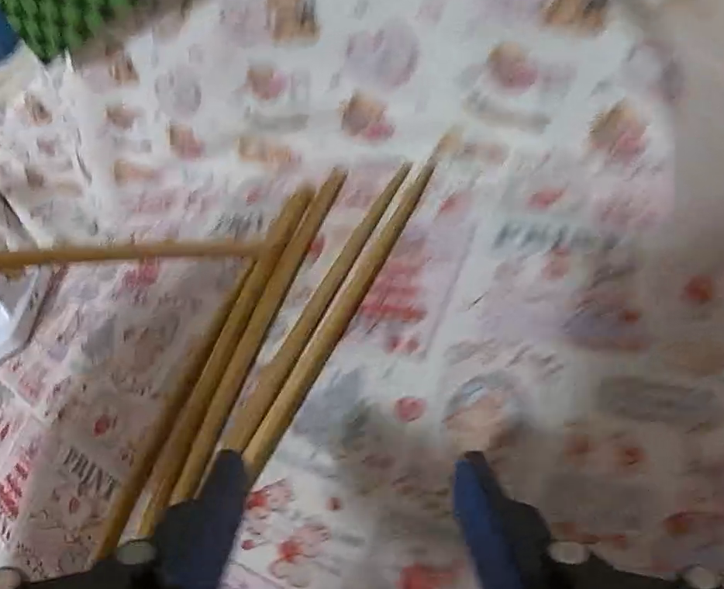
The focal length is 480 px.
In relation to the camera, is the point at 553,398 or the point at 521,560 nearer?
the point at 521,560

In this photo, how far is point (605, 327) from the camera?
0.151 meters

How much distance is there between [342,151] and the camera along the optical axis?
10.56 inches

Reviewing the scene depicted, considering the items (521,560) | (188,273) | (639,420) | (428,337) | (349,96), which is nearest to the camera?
(521,560)

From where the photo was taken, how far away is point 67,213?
0.440 metres

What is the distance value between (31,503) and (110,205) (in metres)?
0.264

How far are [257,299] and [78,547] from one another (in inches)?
5.76

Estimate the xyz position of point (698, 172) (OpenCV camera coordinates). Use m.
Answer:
(0.139, -0.054, 0.157)

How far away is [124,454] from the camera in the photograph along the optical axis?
19.0 cm

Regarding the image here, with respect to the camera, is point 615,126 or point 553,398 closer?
point 553,398

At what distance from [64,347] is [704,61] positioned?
0.385 metres

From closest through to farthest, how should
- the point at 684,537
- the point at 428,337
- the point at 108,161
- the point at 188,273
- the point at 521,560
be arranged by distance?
the point at 521,560 → the point at 684,537 → the point at 428,337 → the point at 188,273 → the point at 108,161

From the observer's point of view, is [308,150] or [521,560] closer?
[521,560]

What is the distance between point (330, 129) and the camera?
258 millimetres

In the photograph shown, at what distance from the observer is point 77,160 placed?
35.1cm

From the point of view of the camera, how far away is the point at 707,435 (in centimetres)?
11.3

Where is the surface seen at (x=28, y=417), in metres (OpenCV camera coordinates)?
(-0.210, 0.073, 0.237)

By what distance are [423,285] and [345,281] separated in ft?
0.123

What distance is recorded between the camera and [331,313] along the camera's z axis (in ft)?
0.650

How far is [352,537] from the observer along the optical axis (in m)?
0.135

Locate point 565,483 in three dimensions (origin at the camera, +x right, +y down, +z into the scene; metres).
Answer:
(0.061, 0.054, 0.123)

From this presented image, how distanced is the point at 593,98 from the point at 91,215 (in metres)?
0.452

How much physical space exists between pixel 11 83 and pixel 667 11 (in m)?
0.469
